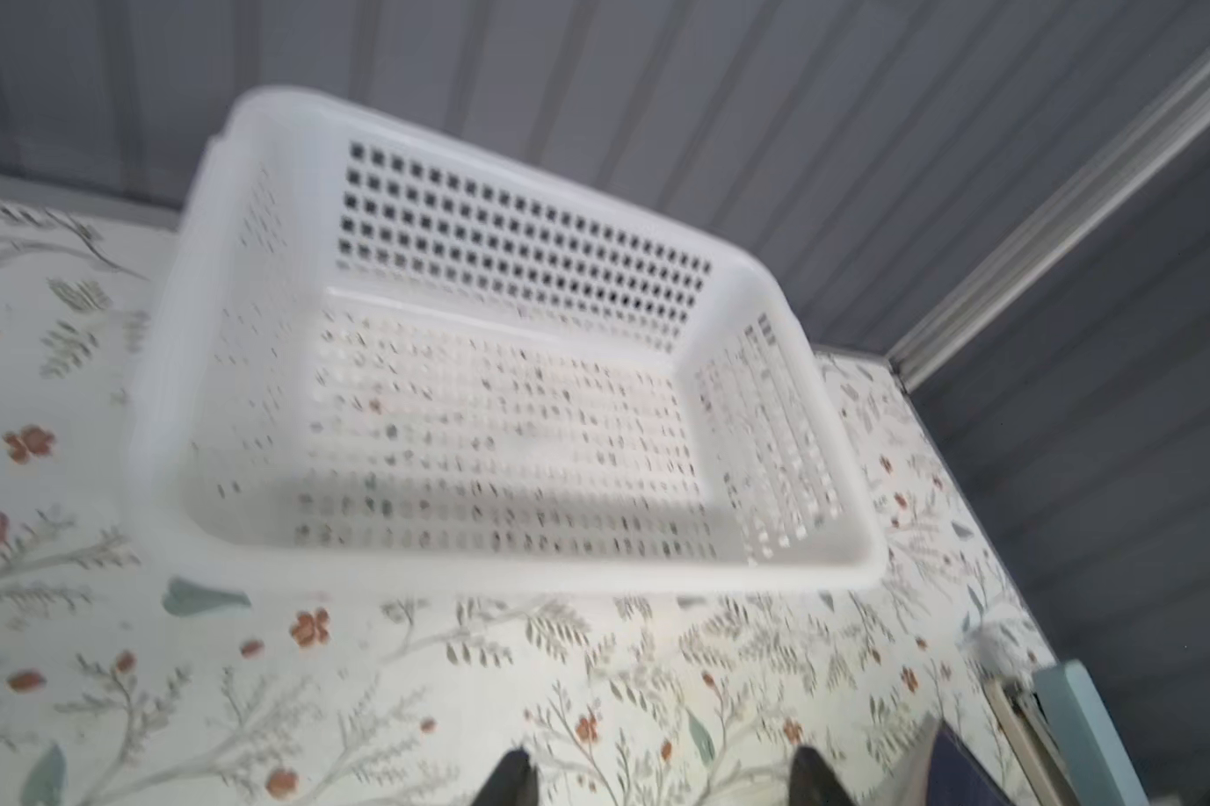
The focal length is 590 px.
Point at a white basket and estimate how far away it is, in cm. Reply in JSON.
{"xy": [473, 382], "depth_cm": 39.3}
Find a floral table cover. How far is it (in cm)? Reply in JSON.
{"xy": [133, 766], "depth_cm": 22.1}
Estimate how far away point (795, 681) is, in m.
0.39
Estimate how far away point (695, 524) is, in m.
0.42
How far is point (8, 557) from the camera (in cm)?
23.7
